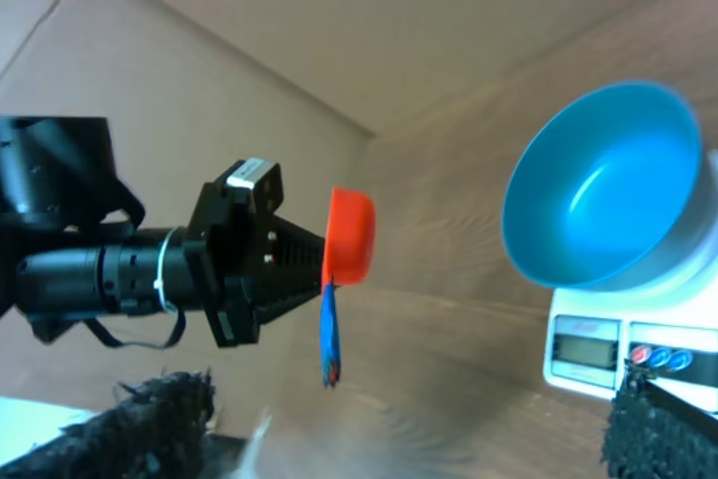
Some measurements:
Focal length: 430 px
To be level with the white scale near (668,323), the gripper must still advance 0.190 m.
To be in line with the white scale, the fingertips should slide 0.184 m to the right.
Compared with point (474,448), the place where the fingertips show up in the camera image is higher.
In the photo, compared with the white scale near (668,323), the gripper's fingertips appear lower.
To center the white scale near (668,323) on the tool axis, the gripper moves 0.184 m to the right and 0.117 m down.
